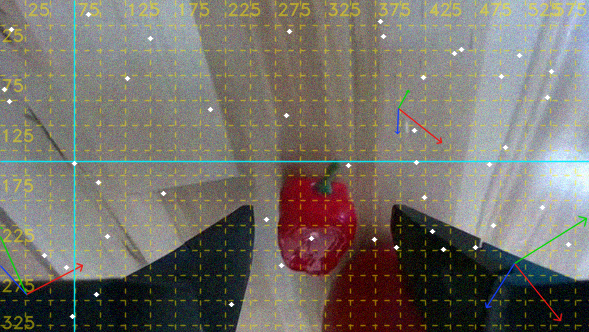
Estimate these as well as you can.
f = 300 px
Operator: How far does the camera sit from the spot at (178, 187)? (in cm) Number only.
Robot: 11.2
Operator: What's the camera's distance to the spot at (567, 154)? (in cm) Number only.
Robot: 12.2
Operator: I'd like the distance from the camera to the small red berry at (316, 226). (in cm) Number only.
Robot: 10.2
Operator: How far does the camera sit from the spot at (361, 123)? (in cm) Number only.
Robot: 10.6
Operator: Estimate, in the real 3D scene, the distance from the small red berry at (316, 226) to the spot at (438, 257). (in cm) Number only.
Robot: 4.0
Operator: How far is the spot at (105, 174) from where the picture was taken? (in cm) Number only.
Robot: 10.6
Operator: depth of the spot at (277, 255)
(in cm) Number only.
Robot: 13.5
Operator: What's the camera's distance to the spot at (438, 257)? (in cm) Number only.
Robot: 7.7
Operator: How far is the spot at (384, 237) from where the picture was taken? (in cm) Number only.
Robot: 13.6
